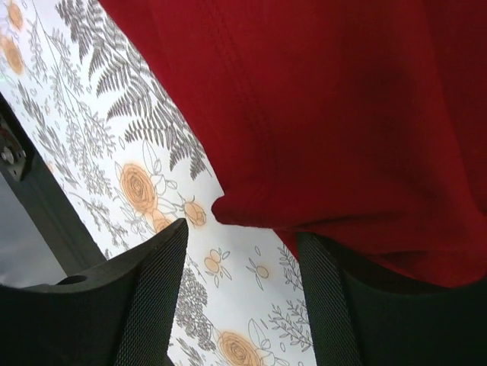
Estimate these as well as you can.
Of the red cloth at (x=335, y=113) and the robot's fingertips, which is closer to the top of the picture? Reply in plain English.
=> The red cloth at (x=335, y=113) is nearer the top of the picture than the robot's fingertips.
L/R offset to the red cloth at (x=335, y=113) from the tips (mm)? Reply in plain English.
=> The left/right gap between the gripper fingers and the red cloth at (x=335, y=113) measures 35 mm to the right.
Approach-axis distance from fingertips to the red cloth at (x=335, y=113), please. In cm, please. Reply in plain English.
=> Along where the gripper points, the separation between its tips and the red cloth at (x=335, y=113) is 1.0 cm.
